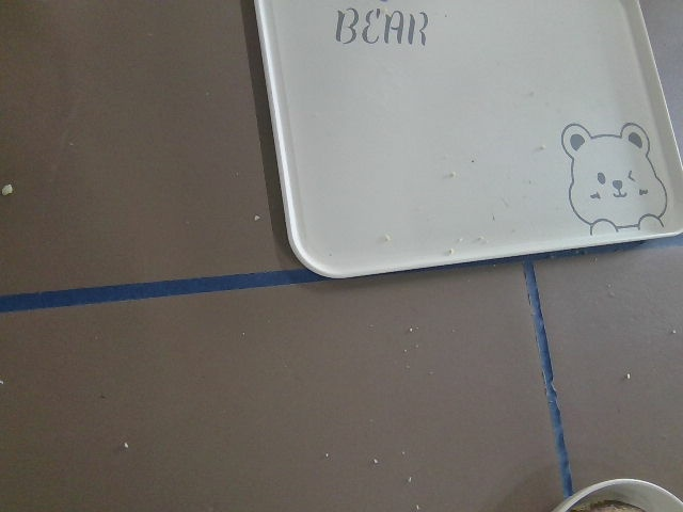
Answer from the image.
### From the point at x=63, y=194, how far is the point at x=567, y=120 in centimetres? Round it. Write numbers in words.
forty centimetres

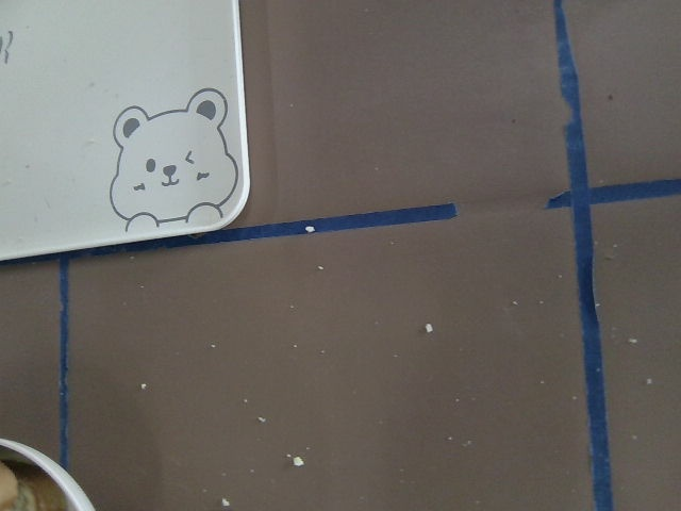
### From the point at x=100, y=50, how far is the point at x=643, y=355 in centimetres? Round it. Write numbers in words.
forty-six centimetres

